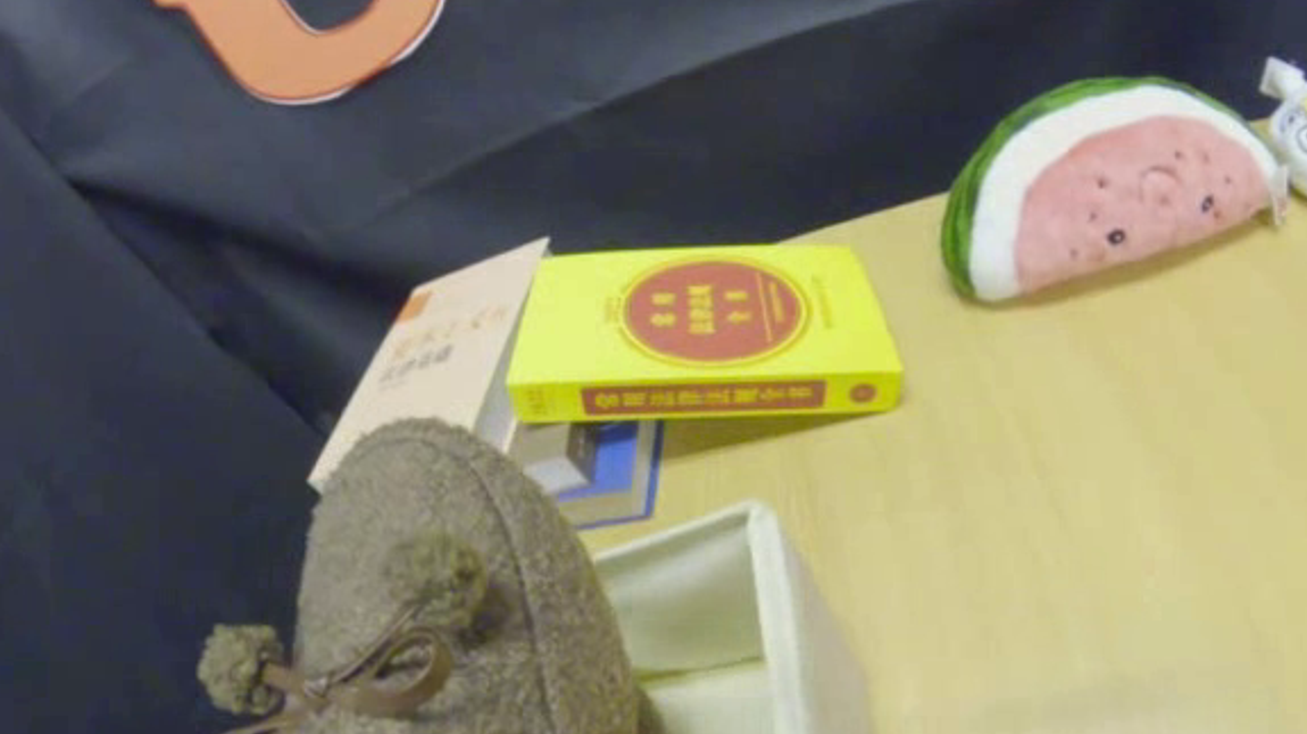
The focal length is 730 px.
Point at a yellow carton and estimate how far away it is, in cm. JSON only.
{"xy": [671, 330], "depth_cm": 49.6}
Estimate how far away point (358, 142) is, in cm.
72.7
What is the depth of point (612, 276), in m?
0.55
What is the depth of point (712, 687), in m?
0.37
